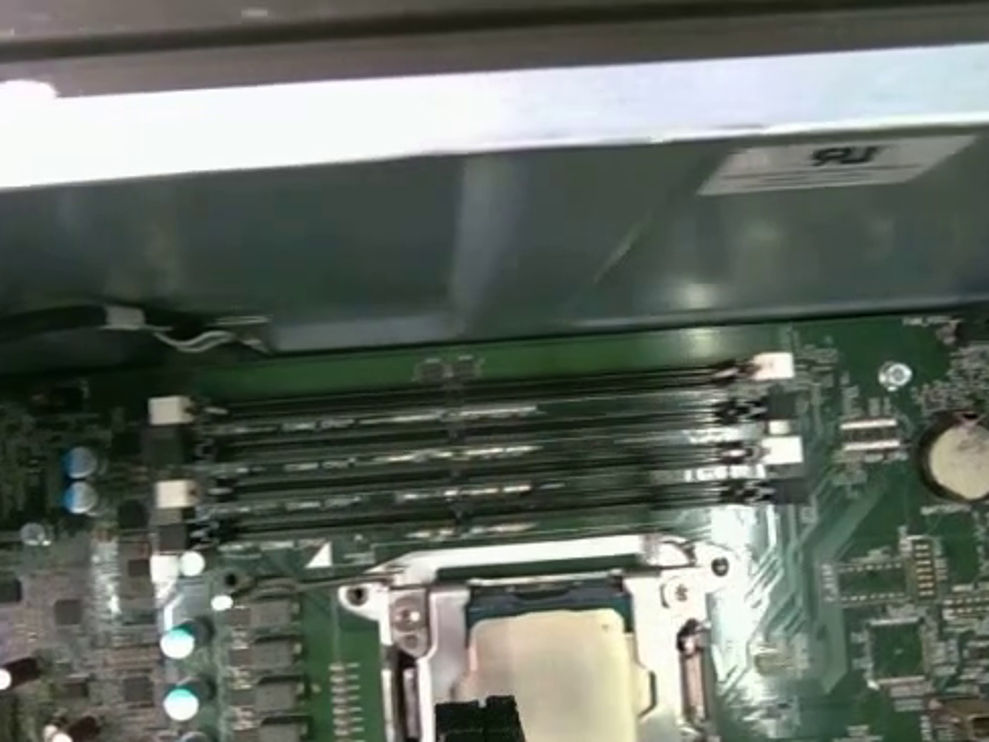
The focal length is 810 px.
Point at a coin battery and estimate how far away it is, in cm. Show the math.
Location: (959, 459)
Edge pixels: (963, 418), (963, 499)
Size in the image = 499 − 418 = 81 px
Actual size ≈ 2.1 cm
Distance = focal length × actual size ÷ size in the image = 810 × 2.1 ÷ 81 = 21.0 cm
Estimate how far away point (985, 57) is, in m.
0.064
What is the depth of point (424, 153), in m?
0.063
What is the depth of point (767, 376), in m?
0.196
